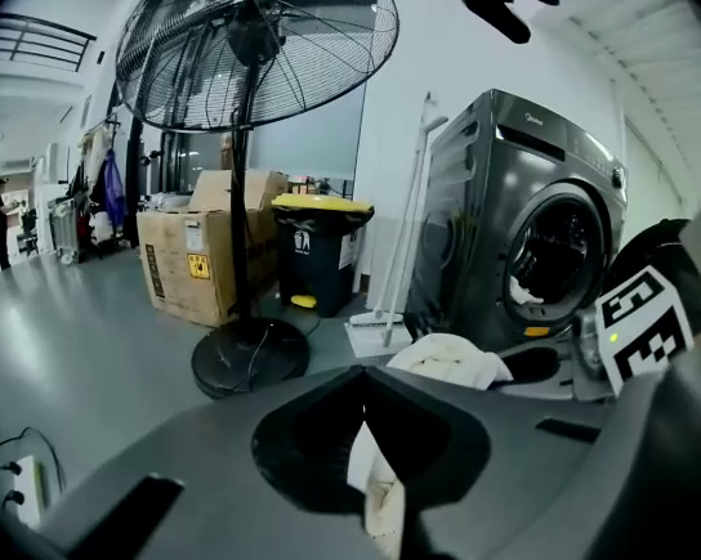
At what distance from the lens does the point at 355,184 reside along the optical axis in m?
0.99

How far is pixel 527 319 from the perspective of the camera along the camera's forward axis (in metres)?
0.41

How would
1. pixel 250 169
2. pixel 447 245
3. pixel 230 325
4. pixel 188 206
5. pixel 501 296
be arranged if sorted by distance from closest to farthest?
1. pixel 501 296
2. pixel 447 245
3. pixel 230 325
4. pixel 188 206
5. pixel 250 169

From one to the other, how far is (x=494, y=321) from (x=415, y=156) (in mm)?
539

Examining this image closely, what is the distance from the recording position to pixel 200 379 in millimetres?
477

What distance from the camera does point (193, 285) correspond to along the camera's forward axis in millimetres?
661

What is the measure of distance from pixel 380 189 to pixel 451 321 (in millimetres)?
812

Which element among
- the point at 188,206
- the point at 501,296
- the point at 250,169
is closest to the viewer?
the point at 501,296

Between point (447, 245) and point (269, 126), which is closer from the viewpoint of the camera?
point (447, 245)

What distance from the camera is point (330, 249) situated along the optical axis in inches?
31.80

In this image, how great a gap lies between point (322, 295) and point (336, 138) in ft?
3.72

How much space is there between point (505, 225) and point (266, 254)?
1060 mm

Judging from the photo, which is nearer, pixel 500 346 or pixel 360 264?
pixel 500 346

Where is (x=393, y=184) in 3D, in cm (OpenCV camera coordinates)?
(23.2, -51.8, 97.0)

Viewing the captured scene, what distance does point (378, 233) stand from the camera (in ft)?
2.99

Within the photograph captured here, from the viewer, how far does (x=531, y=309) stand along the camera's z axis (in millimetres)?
433

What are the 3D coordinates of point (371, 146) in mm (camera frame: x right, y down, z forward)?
(109, -720, 909)

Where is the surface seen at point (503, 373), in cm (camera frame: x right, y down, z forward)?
(13.8, 8.9, 14.1)

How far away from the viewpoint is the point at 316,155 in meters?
1.27

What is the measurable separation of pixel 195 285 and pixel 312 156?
1.17m

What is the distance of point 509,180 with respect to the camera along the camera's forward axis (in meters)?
0.29

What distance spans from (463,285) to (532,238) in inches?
27.77

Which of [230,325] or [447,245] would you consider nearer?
[447,245]
